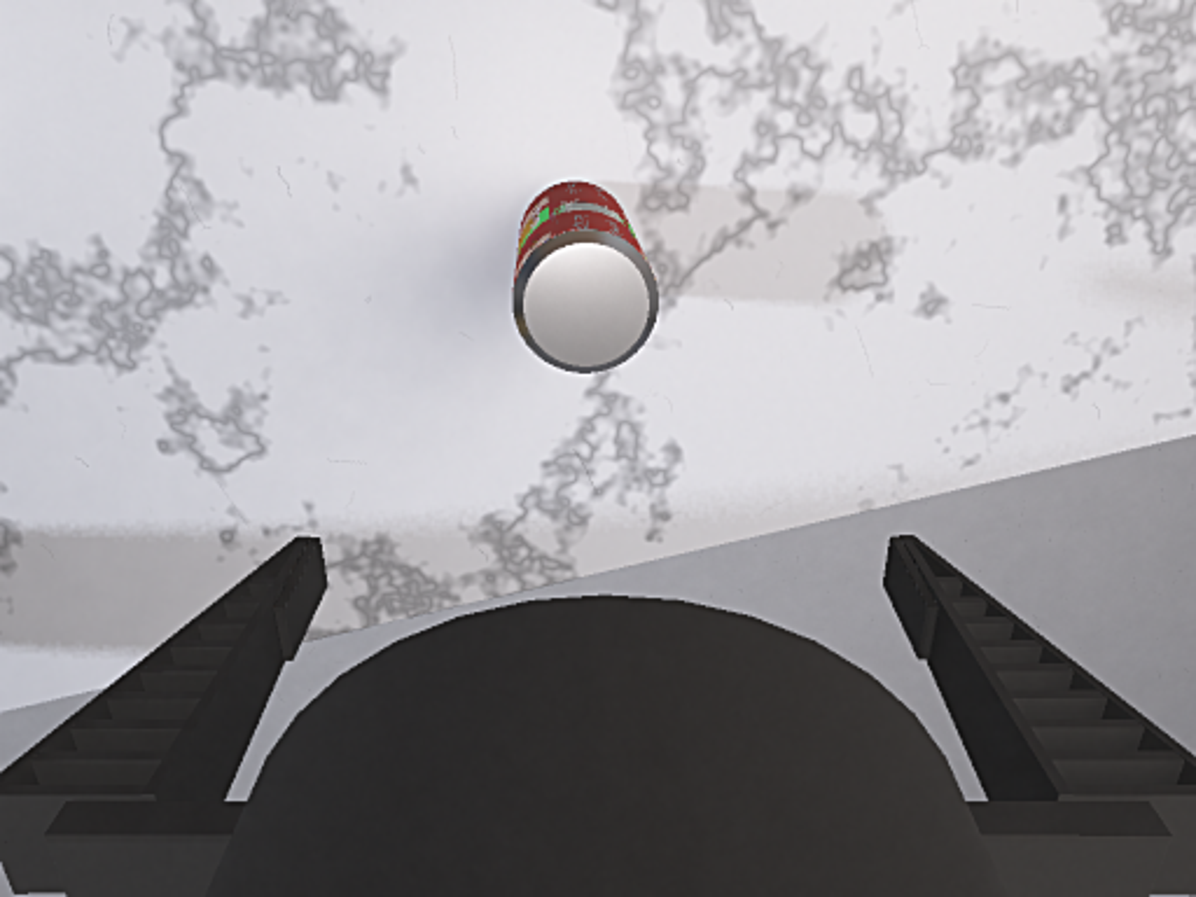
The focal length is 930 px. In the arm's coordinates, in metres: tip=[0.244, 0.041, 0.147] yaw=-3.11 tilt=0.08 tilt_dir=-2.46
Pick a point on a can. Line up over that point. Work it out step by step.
Can: at (582, 281)
Where the gripper would land: (574, 313)
Error right in the picture ≈ 0.003 m
Error up in the picture ≈ 0.011 m
Picture right, in the arm's axes = (cos(yaw), sin(yaw)) = (cos(-3.11), sin(-3.11)) = (-1.000, -0.032)
Picture up, in the arm's axes = (-sin(yaw), cos(yaw)) = (0.032, -1.000)
Move = error right × picture right + error up × picture up = 0.003 × (-1.000, -0.032) + 0.011 × (0.032, -1.000) = (-0.003, -0.011) m
Target = tip + move = (0.244, 0.041) + (-0.003, -0.011) = (0.241, 0.030) m
Length of the move = √((-0.003)² + (-0.011)²) = 0.011 m
Lined up before moving (within 0.02 m)? 0.011 < 0.02, so yes
